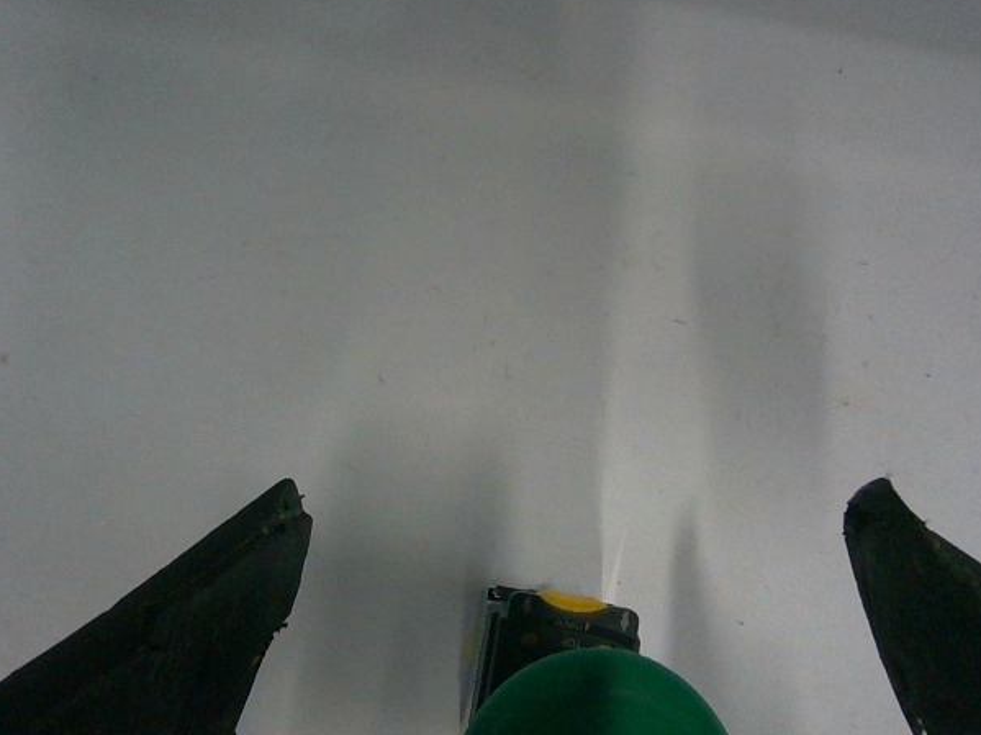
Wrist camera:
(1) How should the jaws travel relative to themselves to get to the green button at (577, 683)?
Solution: left: 0.1 cm, down: 1.1 cm, back: 2.3 cm
